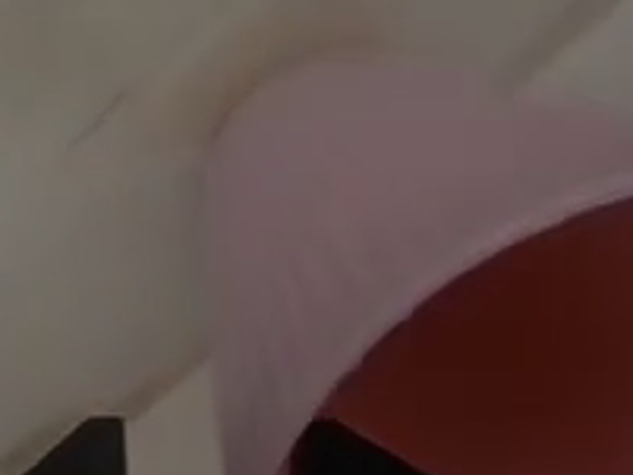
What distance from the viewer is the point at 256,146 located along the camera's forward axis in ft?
0.553

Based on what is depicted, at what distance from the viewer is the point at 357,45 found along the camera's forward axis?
192 mm

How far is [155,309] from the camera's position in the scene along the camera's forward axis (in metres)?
0.202

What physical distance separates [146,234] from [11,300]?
1.17 inches

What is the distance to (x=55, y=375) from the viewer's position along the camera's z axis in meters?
0.201

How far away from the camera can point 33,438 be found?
0.205 m

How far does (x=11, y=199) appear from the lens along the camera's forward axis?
0.608 feet

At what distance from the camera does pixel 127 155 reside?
0.188 metres

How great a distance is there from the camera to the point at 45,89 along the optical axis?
0.179 metres

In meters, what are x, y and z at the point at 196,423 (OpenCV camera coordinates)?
(-0.026, 0.039, 0.214)

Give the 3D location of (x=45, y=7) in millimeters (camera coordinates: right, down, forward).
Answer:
(-47, -40, 174)

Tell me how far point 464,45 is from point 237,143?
4.8cm

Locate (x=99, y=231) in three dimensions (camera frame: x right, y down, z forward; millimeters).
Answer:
(-42, -1, 192)

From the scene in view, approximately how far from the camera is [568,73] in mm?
206
